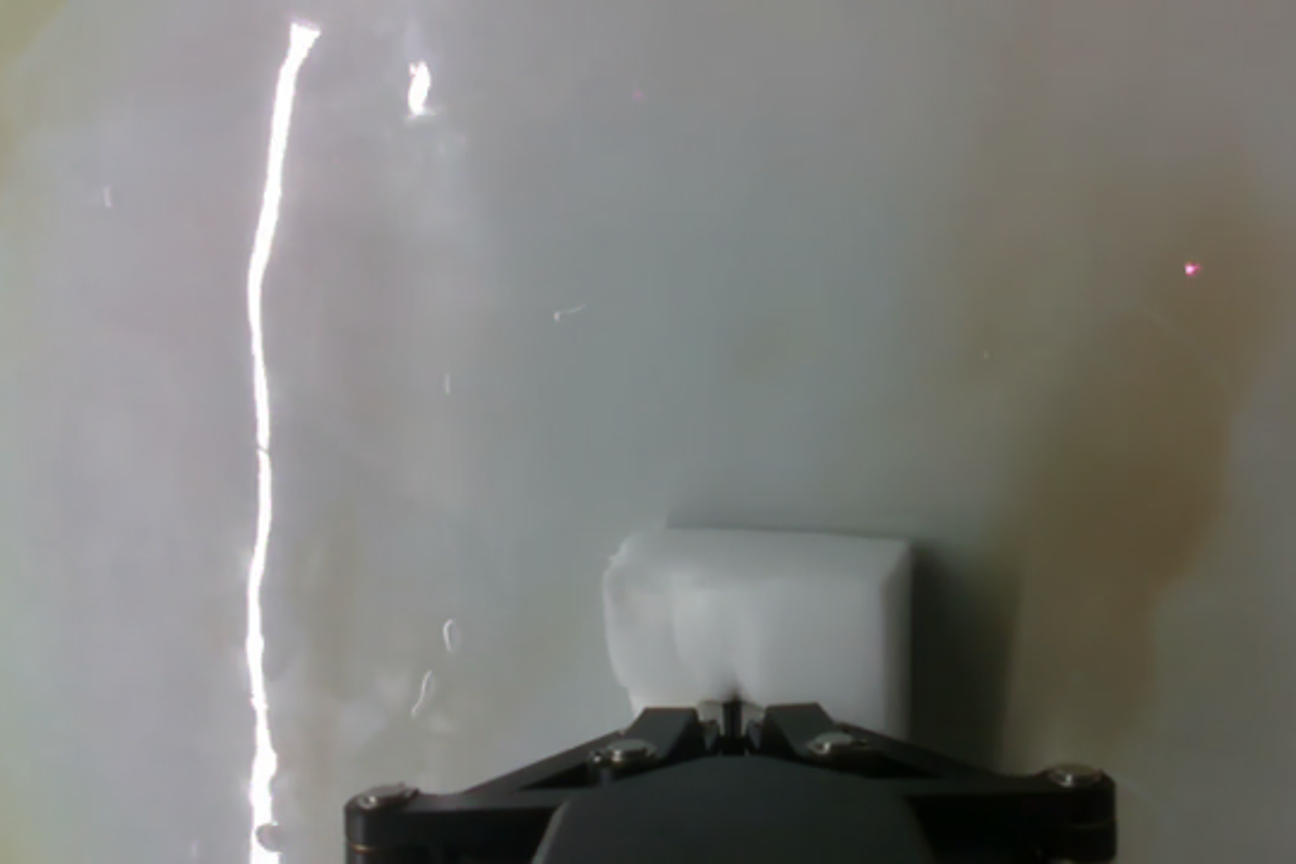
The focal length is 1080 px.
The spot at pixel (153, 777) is 0 centimetres above the work surface.
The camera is 25 centimetres above the work surface.
